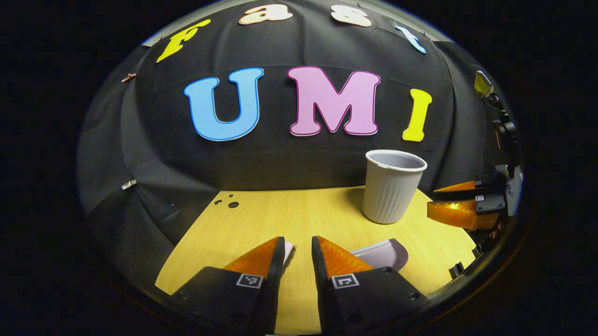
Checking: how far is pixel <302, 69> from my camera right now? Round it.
41 centimetres.

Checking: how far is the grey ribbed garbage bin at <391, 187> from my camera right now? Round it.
40 centimetres.

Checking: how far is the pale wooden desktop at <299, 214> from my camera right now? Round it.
57 centimetres.

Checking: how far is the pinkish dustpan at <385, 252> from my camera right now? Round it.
34 centimetres.

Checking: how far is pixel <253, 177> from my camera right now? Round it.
67 centimetres.

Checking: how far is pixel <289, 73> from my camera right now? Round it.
41 centimetres.

